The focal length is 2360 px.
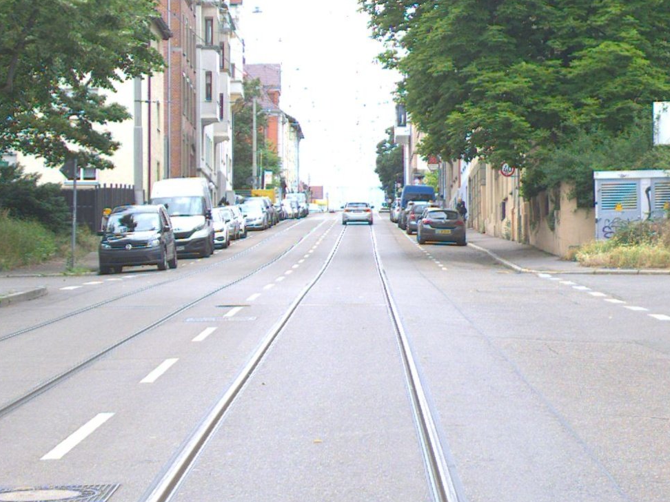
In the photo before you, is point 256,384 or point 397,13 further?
point 397,13

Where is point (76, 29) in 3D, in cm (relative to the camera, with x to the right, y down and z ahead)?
(-616, -526, 5653)

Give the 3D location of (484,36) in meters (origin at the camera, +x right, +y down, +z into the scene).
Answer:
(4.50, -6.44, 71.01)

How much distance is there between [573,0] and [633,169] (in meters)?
9.95

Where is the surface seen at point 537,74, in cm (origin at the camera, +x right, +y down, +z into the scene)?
(597, -516, 6943)

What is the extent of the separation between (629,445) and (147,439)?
10.1ft

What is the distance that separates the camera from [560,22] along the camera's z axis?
239 ft

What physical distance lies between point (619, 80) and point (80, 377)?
1981 inches

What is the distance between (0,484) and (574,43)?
5886cm

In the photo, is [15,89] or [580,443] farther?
[15,89]

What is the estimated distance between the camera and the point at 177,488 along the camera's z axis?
12412mm

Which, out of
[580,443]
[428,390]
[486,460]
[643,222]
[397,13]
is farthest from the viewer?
[397,13]

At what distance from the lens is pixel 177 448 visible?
14508 mm

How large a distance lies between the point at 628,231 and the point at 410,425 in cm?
5008

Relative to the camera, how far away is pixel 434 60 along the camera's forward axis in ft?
238

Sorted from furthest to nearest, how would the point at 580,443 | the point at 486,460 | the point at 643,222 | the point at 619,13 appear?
1. the point at 619,13
2. the point at 643,222
3. the point at 580,443
4. the point at 486,460

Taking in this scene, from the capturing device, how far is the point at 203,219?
7648 centimetres

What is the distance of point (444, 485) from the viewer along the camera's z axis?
41.2 ft

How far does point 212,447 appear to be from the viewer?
14.5 meters

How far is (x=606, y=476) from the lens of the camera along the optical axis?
43.9 ft

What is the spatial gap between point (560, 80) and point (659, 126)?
4425mm

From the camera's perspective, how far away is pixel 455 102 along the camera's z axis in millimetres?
72645

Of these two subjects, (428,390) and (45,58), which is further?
(45,58)
